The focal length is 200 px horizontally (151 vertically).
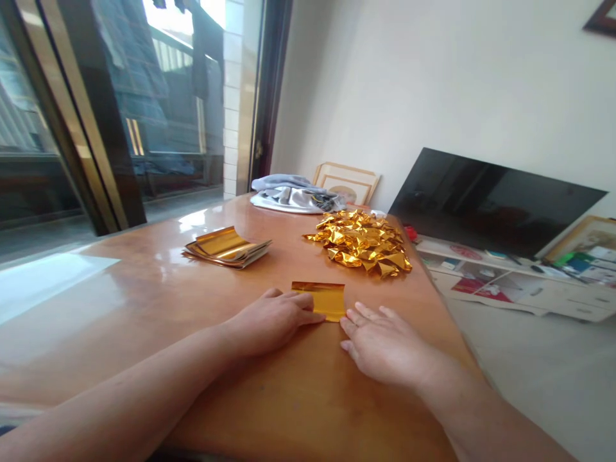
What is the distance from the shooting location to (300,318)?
0.962ft

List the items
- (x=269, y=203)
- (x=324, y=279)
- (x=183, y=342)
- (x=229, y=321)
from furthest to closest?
(x=269, y=203), (x=324, y=279), (x=229, y=321), (x=183, y=342)

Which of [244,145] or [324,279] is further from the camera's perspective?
[244,145]

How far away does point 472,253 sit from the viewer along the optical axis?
139.9 centimetres

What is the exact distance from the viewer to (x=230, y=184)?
1.623 metres

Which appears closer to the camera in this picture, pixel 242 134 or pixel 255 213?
pixel 242 134

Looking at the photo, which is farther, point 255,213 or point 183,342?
point 255,213

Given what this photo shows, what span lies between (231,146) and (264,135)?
260 millimetres

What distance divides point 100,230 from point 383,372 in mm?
1039

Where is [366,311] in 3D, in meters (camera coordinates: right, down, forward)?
(0.102, 0.185, 0.335)

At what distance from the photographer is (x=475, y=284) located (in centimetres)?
158.6

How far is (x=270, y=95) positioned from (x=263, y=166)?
0.486m

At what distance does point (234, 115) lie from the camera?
4.336ft

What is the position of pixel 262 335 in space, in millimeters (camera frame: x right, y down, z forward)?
(-53, 171, 257)

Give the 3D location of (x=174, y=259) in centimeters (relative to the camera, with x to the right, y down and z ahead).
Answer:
(-28.0, 8.3, 49.0)

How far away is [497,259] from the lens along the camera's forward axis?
4.504 feet

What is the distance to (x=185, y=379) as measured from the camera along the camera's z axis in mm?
218

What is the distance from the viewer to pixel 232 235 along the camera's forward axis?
0.557 metres

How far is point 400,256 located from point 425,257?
1.090 meters

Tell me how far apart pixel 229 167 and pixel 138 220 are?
92.3 centimetres

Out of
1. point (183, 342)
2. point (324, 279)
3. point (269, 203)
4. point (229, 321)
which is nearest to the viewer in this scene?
point (183, 342)

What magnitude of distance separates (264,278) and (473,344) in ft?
7.652

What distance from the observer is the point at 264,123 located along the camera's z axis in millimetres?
1310
